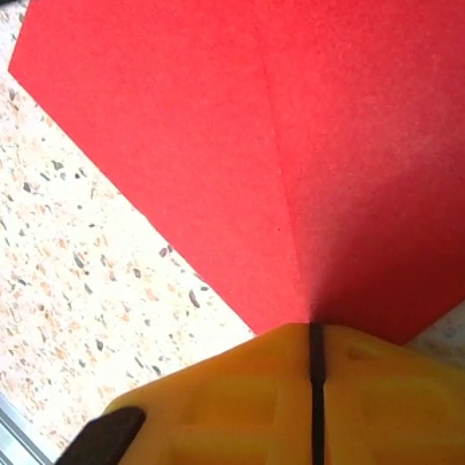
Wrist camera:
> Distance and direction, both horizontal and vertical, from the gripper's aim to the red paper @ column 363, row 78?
Right: 0.6 cm and up: 5.0 cm
